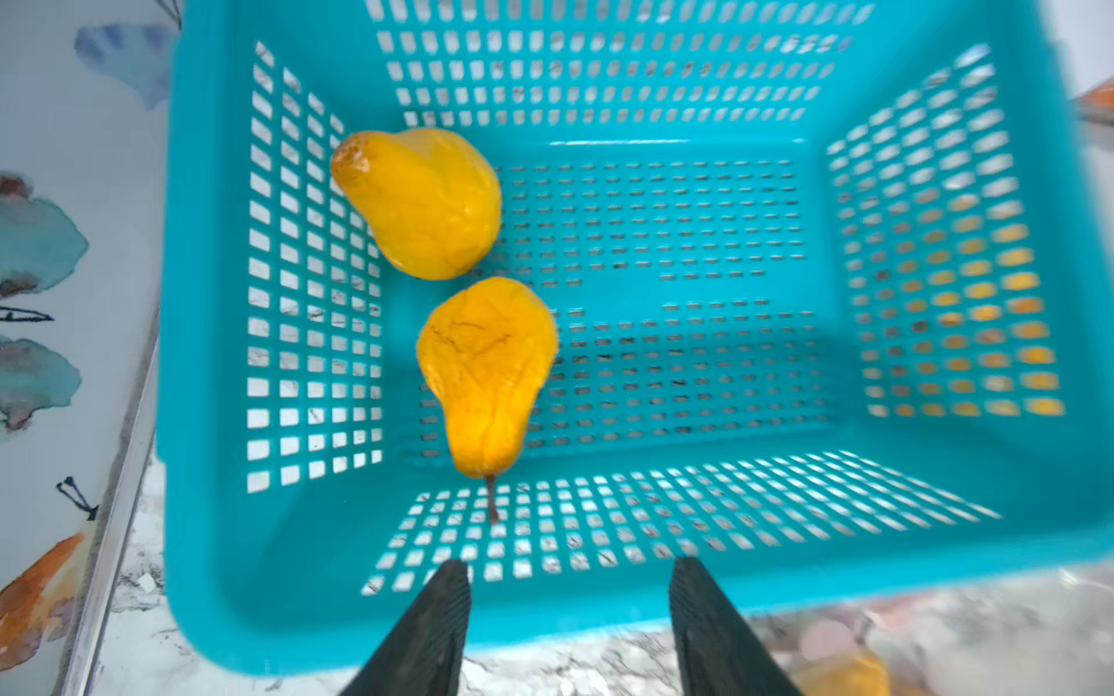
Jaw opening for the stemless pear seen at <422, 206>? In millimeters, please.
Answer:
67
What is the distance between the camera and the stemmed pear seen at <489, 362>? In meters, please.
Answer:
0.177
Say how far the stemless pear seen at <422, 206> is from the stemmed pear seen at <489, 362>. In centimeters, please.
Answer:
7.3
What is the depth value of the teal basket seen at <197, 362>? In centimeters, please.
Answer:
12.2
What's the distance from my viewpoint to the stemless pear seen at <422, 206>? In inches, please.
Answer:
7.0
